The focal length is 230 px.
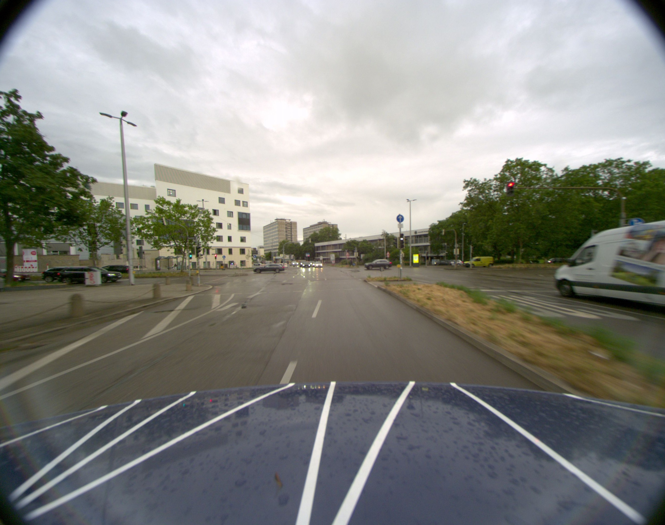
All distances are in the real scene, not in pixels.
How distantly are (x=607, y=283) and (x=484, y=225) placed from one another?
2971 centimetres

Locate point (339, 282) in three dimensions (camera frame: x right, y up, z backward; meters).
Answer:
(0.44, -1.42, -18.69)

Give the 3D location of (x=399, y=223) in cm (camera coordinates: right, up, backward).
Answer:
(485, 307, -1715)

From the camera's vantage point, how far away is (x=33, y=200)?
1583 cm

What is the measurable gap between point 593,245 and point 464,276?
15.5 m

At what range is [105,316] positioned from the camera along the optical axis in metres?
7.66

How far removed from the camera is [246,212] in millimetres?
73518

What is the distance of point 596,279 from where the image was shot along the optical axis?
26.5 ft

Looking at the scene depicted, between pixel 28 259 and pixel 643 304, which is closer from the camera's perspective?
pixel 643 304

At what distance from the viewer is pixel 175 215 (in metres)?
27.2

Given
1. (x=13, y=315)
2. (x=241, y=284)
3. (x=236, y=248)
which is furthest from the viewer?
(x=236, y=248)

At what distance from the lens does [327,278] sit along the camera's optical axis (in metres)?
23.2

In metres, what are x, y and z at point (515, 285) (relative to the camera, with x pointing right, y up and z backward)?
(11.85, -1.35, -15.22)

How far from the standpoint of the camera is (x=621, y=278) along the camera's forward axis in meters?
7.25

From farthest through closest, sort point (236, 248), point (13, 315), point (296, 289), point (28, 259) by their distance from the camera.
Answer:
point (236, 248)
point (28, 259)
point (296, 289)
point (13, 315)

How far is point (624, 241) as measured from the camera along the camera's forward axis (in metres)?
7.30

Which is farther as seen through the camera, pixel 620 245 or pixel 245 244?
pixel 245 244

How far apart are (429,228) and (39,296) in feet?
249

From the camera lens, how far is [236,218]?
71151 millimetres

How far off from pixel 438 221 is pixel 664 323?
59.9 meters

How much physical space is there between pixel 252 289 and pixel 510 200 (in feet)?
105

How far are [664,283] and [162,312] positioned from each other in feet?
51.1

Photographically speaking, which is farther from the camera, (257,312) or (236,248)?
(236,248)
